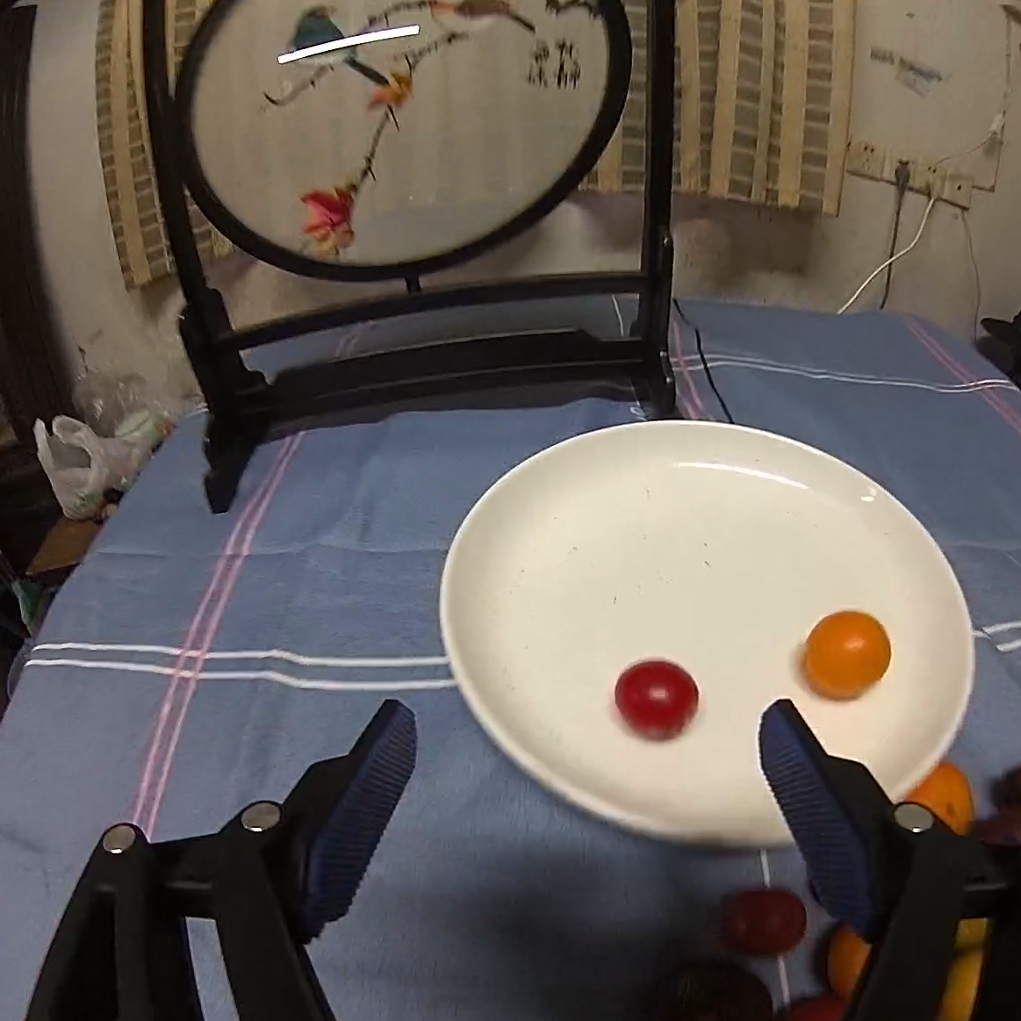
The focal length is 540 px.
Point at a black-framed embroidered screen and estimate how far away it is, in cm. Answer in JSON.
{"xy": [411, 124], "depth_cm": 23.8}
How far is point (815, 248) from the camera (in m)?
0.903
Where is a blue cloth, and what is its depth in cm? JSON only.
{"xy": [242, 607], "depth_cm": 26.7}
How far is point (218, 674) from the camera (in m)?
0.235
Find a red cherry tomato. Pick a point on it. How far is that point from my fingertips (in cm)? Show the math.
Where the fingertips would meet: pixel (585, 710), depth ≈ 13.1 cm
Red cherry tomato: pixel (656, 697), depth ≈ 19.9 cm
Forward = object depth − fingertip depth = 19.9 − 13.1 = 6.8 cm
Right of the fingertips ≈ 2.7 cm
Down from the fingertips ≈ 1.3 cm
Straight-line distance = √(forward² + right² + down²) = √(6.8² + 2.7² + 1.3²) = 7.4 cm
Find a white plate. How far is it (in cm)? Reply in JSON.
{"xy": [682, 511], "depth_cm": 31.0}
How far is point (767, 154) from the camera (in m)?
0.670
